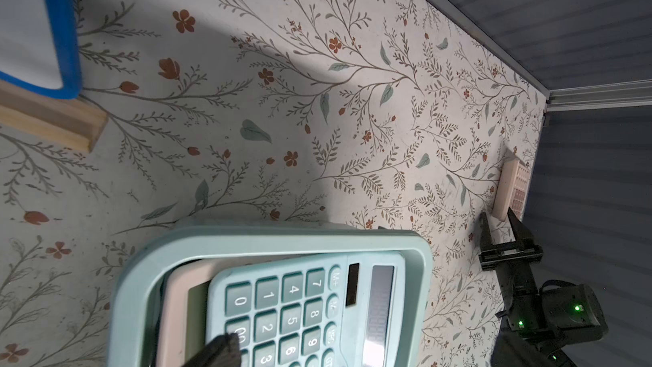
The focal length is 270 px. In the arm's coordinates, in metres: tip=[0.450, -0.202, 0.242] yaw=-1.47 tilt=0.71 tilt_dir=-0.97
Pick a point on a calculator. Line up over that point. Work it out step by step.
Calculator: pixel (313, 311)
Where the gripper would land: (267, 258)
Offset right in the image: about 0.028 m
Offset up in the image: about -0.041 m
Image right, in the arm's axes = (cos(yaw), sin(yaw)) = (cos(-1.47), sin(-1.47)) = (0.101, -0.995)
Image up, in the arm's axes = (-sin(yaw), cos(yaw)) = (0.995, 0.101)
Move = offset right * image right + offset up * image up = 0.028 * (0.101, -0.995) + (-0.041) * (0.995, 0.101) = (-0.038, -0.032) m
Target = tip + move = (0.450, -0.202) + (-0.038, -0.032) = (0.412, -0.234) m
Distance to move = sqrt((-0.038)^2 + (-0.032)^2) = 0.050 m
Already lined up (within 0.02 m)? 0.050 >= 0.02, so no
